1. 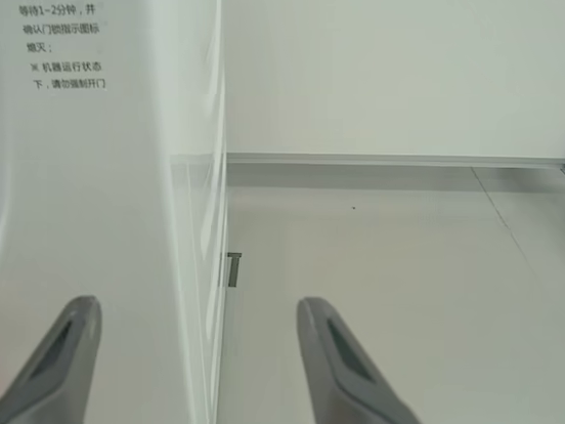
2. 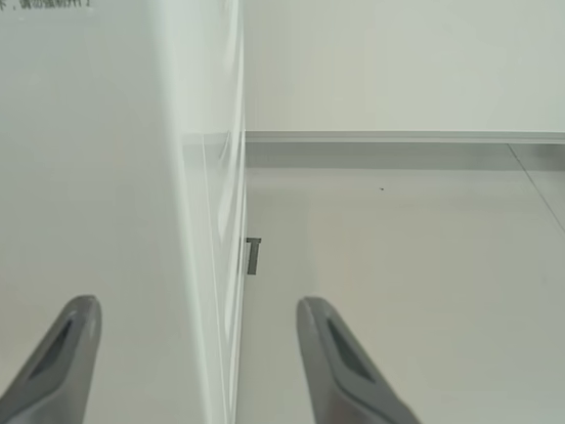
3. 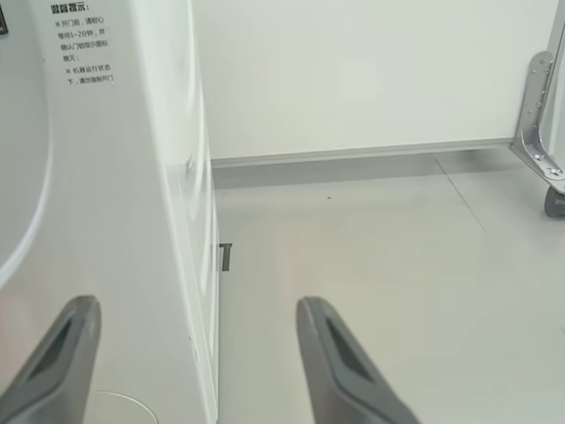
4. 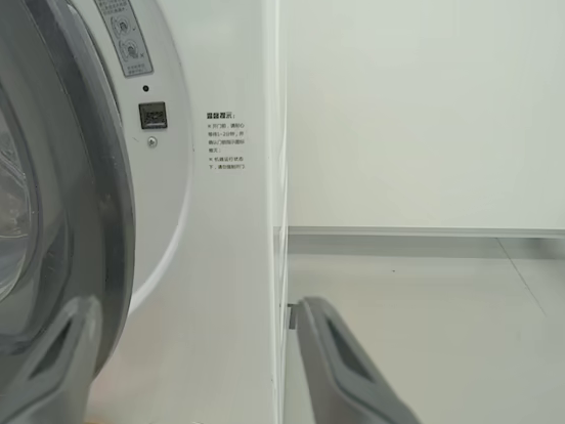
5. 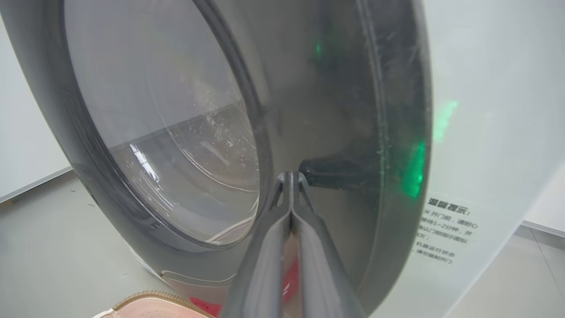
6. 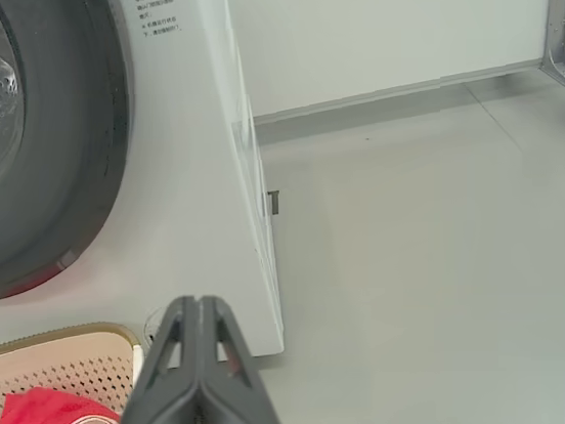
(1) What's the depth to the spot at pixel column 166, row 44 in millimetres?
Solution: 380 millimetres
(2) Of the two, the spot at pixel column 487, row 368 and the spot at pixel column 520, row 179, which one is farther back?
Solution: the spot at pixel column 520, row 179
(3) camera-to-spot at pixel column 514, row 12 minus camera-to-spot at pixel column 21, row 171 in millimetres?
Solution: 593 millimetres
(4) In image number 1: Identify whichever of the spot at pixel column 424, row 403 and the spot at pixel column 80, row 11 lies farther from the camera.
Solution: the spot at pixel column 424, row 403
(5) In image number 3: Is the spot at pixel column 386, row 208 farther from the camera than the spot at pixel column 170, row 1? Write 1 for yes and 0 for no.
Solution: 1
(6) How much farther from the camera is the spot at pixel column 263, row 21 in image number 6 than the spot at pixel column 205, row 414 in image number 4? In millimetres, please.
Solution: 460 millimetres
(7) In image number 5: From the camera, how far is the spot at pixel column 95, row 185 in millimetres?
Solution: 273 millimetres
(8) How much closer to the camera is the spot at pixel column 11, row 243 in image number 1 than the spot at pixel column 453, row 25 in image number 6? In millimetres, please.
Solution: 784 millimetres
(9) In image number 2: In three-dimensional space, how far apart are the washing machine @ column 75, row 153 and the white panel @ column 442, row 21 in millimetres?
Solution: 667 millimetres
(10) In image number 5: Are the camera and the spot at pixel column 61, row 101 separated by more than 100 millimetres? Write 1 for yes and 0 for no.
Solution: 1
